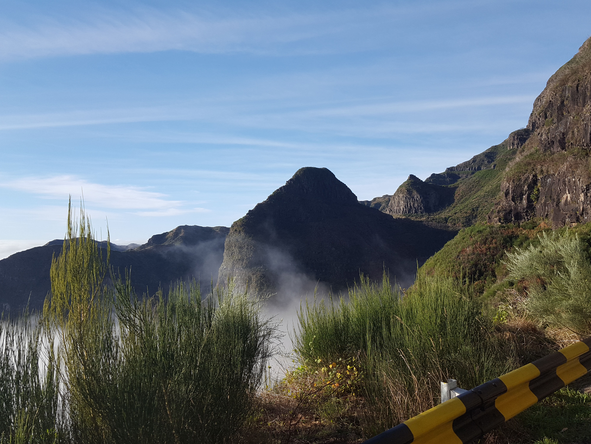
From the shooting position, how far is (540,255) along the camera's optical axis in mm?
13454

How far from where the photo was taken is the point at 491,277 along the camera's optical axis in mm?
43948

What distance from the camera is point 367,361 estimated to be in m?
4.17

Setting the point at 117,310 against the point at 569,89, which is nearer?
the point at 117,310

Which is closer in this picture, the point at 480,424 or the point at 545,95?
the point at 480,424

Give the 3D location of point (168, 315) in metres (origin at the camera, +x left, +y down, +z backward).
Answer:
(0.97, 0.72, -3.18)

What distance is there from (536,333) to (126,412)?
18.9ft

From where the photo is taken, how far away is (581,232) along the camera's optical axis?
34283 mm

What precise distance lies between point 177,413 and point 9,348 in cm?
148

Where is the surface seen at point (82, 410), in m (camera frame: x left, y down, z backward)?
(1.39, 1.24, -2.73)

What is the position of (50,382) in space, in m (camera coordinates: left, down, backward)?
(1.72, 1.13, -2.93)

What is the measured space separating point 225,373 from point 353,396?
1739 mm

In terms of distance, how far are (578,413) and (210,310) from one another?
3.29m

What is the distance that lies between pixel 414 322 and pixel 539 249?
1311 cm

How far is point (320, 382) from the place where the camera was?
4.63 m

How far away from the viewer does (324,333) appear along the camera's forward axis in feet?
18.1

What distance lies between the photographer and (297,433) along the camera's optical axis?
3700 mm

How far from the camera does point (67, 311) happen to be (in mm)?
3244

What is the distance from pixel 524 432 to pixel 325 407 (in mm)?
1739

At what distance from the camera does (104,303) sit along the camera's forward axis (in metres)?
3.14

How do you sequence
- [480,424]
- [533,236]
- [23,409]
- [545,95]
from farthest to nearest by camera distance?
1. [545,95]
2. [533,236]
3. [23,409]
4. [480,424]

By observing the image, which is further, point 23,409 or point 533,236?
point 533,236

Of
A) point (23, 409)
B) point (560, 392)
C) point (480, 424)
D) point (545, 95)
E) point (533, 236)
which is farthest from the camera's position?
point (545, 95)
